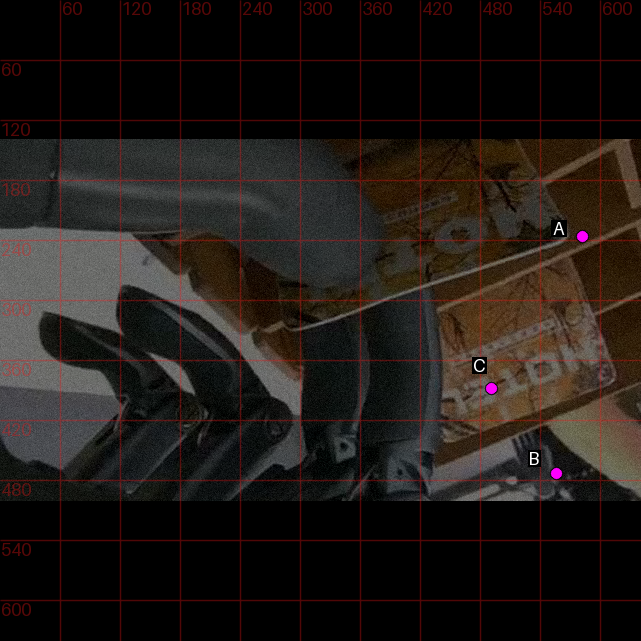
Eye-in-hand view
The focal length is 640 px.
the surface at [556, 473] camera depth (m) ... 1.850
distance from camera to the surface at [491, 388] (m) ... 0.184
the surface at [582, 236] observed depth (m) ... 0.157
